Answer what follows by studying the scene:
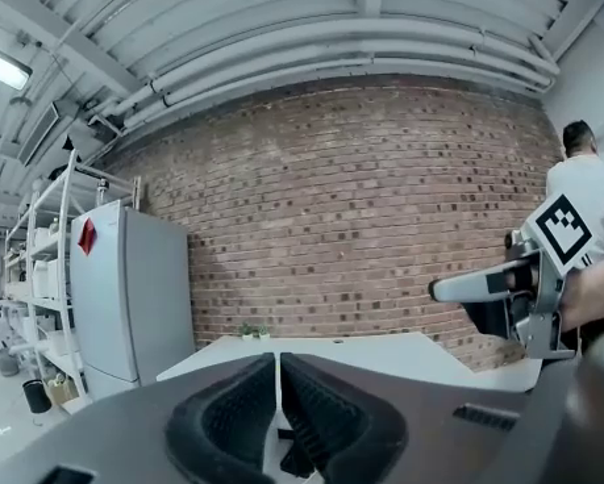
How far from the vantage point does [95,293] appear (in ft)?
1.996

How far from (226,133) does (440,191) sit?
1.482 m

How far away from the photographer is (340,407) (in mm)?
60

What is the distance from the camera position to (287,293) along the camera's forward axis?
1136 mm

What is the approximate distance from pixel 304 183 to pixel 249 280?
0.688 m

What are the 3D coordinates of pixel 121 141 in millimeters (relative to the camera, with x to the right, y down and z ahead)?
(-1772, -1089, 1425)

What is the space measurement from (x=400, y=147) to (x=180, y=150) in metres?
1.589

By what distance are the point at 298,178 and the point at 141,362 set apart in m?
1.320

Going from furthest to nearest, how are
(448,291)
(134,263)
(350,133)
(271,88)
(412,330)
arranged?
(271,88), (350,133), (412,330), (134,263), (448,291)

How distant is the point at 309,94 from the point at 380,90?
0.513m

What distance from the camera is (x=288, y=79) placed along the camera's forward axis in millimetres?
1299

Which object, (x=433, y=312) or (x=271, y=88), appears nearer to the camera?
(x=433, y=312)

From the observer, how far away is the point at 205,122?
4.440 feet

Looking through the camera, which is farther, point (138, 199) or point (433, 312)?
point (138, 199)

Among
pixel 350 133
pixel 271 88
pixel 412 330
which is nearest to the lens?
pixel 412 330

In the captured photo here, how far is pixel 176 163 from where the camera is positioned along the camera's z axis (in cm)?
133.3

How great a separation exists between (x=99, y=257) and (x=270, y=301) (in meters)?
0.944

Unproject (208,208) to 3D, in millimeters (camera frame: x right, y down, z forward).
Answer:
(-629, -239, 1253)

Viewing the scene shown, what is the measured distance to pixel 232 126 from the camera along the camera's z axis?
51.84 inches

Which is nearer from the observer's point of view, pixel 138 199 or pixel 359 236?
pixel 359 236

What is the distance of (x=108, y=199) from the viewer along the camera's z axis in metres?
1.200

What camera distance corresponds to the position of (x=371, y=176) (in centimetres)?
117.1

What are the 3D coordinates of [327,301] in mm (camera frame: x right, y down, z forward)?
(148, 341, 1109)
